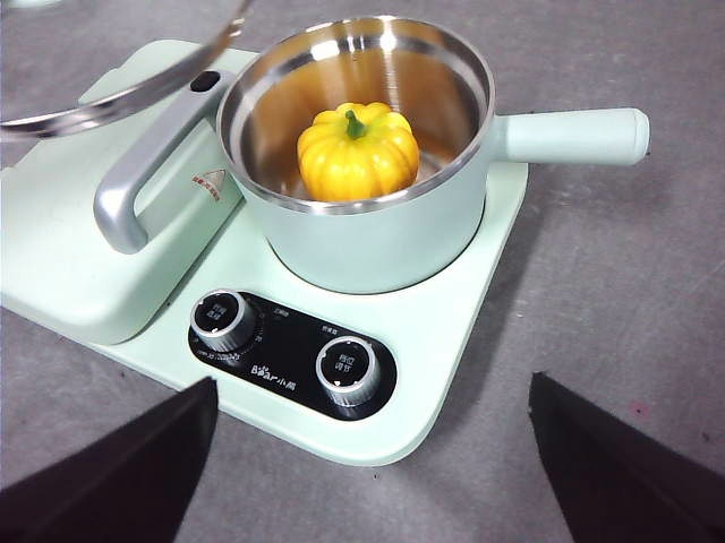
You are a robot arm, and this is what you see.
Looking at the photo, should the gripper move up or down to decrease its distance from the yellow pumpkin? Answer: Up
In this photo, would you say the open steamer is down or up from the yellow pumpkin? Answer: Down
